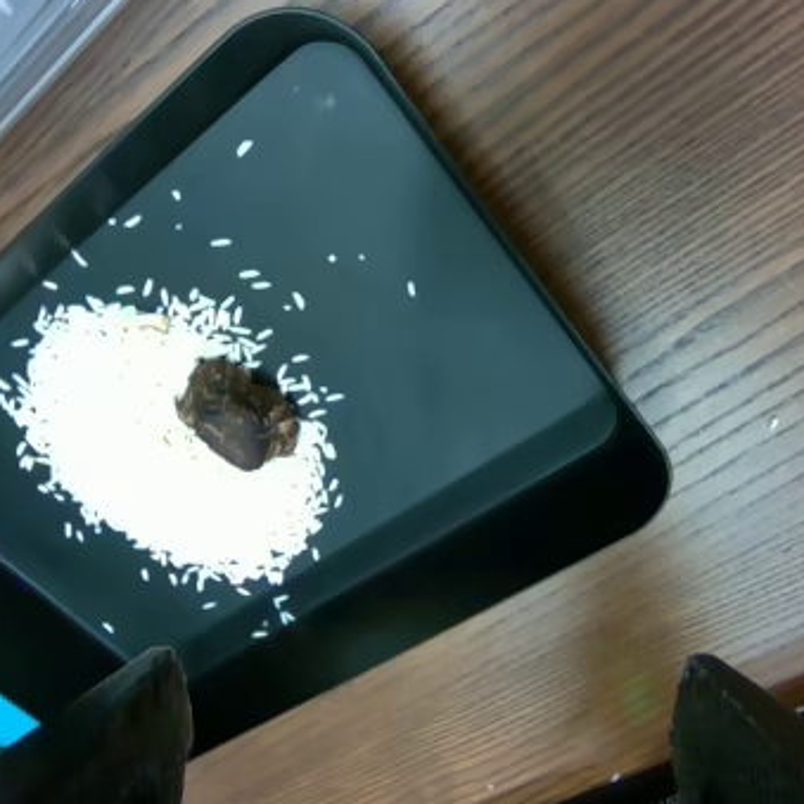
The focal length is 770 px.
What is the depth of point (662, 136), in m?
0.229
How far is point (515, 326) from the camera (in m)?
0.260
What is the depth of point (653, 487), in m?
0.250
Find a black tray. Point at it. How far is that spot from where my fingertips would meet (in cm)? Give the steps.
Where the fingertips would meet: pixel (425, 694), depth ~ 9.5 cm
Black tray: pixel (485, 506), depth ~ 29.8 cm
Forward = object depth - fingertip depth = 29.8 - 9.5 = 20.3 cm
Right of the fingertips ~ 2.3 cm
Down from the fingertips ~ 0.2 cm
Straight-line distance = sqrt(forward**2 + right**2 + down**2) = sqrt(20.3**2 + 2.3**2 + 0.2**2) = 20.4 cm
